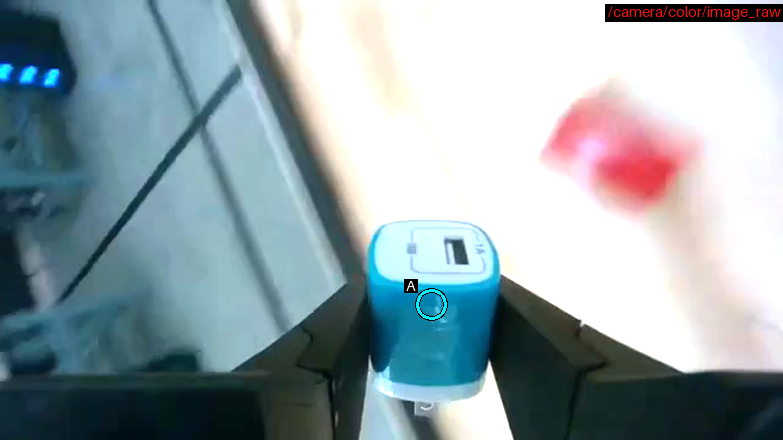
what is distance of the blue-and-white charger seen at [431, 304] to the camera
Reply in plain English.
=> Its depth is about 8.3 cm.
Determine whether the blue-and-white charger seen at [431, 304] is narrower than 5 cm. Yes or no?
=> Yes
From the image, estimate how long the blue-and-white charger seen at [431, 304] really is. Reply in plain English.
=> Probably 4.3 cm.
